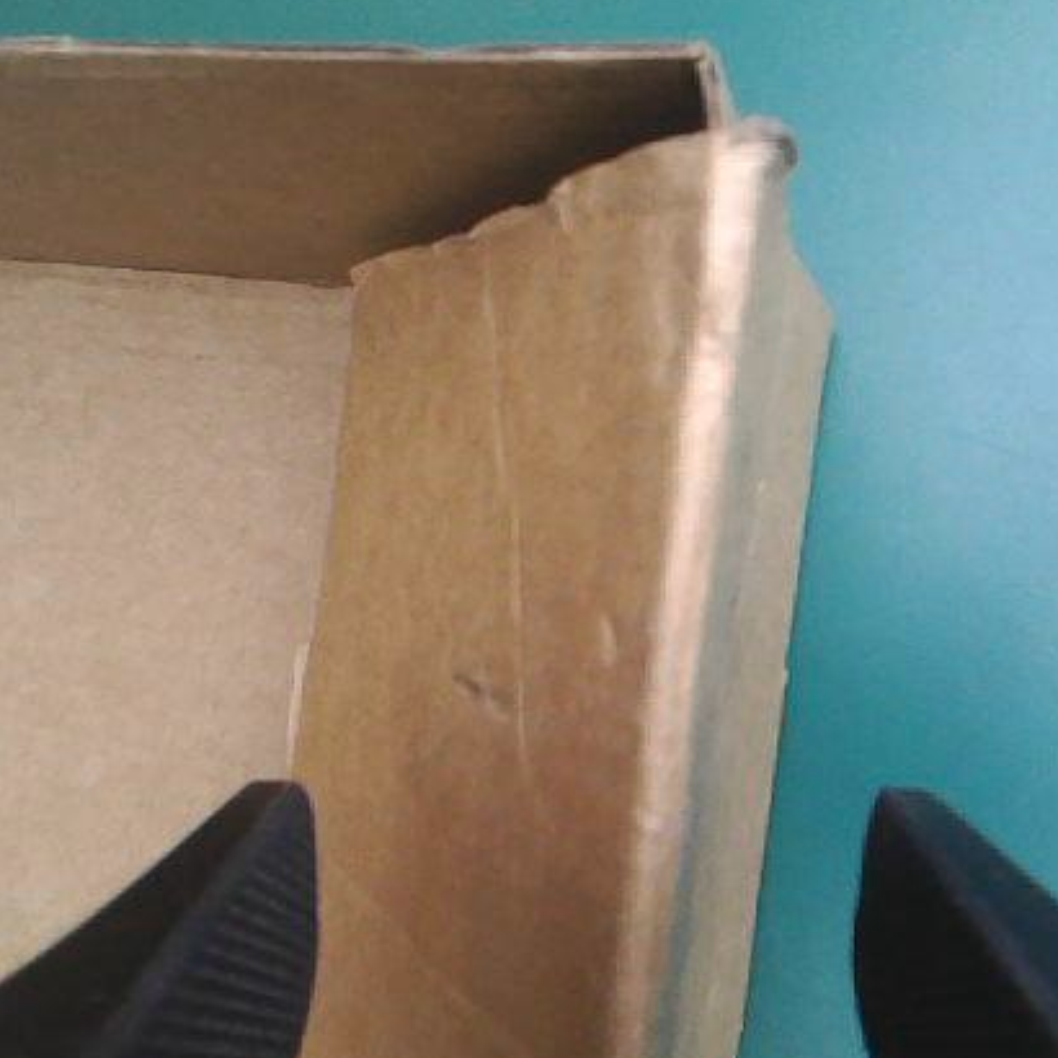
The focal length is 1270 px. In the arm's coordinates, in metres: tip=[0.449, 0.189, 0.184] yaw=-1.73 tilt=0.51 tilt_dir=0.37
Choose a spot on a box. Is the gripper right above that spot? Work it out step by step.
Box: pixel (241, 414)
Going straight down, the gripper lands at: (586, 876)
Offset right in the image ≈ -0.090 m
Offset up in the image ≈ 0.063 m
Image right, in the arm's axes = (cos(yaw), sin(yaw)) = (cos(-1.73), sin(-1.73)) = (-0.159, -0.987)
Image up, in the arm's axes = (-sin(yaw), cos(yaw)) = (0.987, -0.159)
Move = offset right * image right + offset up * image up = -0.090 * (-0.159, -0.987) + 0.063 * (0.987, -0.159) = (0.076, 0.079) m
New position = tip + move = (0.449, 0.189) + (0.076, 0.079) = (0.525, 0.268) m
Length of the move = sqrt(0.076^2 + 0.079^2) = 0.110 m
Lined up (within 0.02 m)? 0.110 >= 0.02, so no
